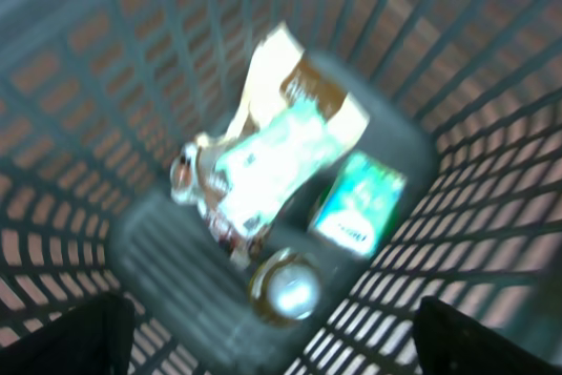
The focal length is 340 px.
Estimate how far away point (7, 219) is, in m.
0.220
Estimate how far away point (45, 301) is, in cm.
21.9
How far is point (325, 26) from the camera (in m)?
0.384
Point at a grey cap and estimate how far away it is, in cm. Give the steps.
Position in the image: (293, 288)
Endpoints: (293, 265), (293, 318)
Apparent span = 318 − 265 = 53 px
Real span ≈ 3.1 cm
Depth = focal length × real span / apparent span = 340 × 3.1 / 53 = 19.9 cm
